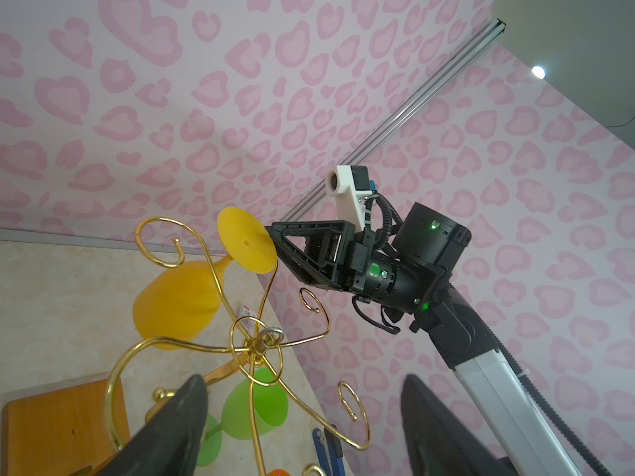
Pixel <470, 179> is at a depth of 29 in.
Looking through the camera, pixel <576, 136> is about 26 in away.
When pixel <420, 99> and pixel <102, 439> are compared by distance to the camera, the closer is pixel <102, 439>.
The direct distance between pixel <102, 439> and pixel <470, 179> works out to 35 in.
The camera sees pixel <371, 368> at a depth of 31 in.
